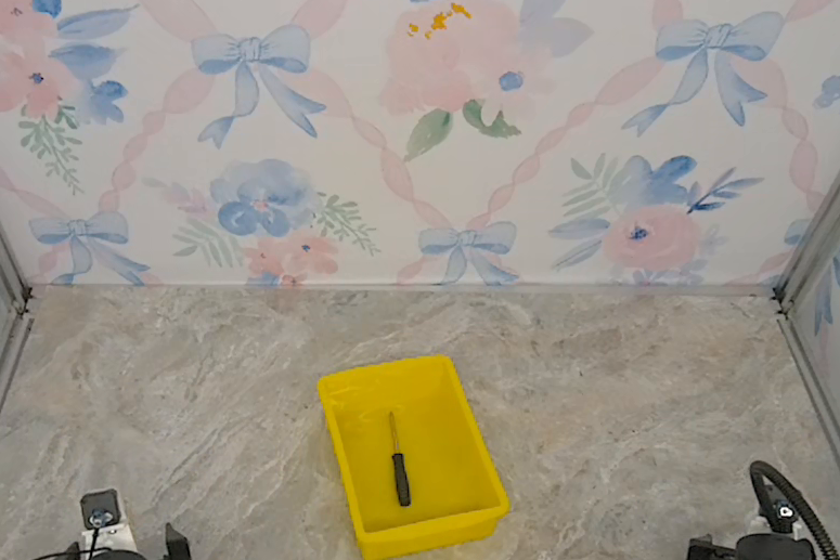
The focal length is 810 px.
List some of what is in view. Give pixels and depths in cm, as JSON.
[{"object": "black screwdriver", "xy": [399, 457], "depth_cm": 102.9}, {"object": "yellow plastic bin", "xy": [459, 493], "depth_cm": 98.8}]
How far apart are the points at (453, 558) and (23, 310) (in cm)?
75.0
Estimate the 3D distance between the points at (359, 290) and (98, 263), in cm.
39.8
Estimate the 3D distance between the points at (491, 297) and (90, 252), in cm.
60.7
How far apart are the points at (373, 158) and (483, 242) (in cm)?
22.2
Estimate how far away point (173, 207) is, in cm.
114.6
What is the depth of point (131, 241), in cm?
119.8
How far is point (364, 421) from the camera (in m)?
1.06
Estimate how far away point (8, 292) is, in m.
1.23
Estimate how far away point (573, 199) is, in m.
1.14
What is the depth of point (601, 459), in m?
1.04
